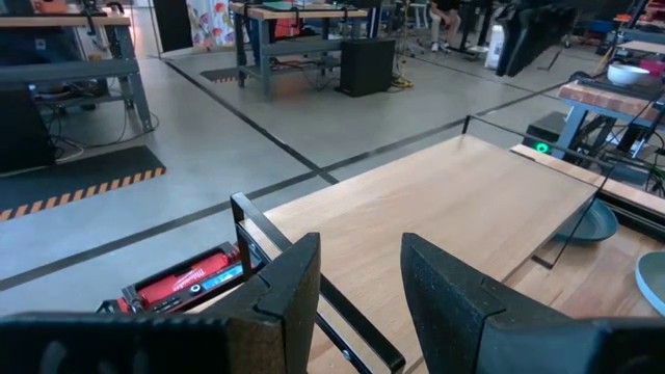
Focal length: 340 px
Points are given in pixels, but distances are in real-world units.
As the crow flies, pixel (568, 137) to pixel (352, 45) is 8.4 feet.
From the viewpoint of this photo, pixel (165, 36) is 15.8 feet away.
Looking at pixel (352, 45) and pixel (376, 154), the camera sits closer to pixel (376, 154).
The estimated depth of pixel (59, 26) from the camera is 7.4 feet.
Seen from the camera, pixel (216, 237) lies at a depth of 5.9 feet.
Comparing how far pixel (568, 137) and pixel (100, 109) are from the camera, the nearer is pixel (568, 137).
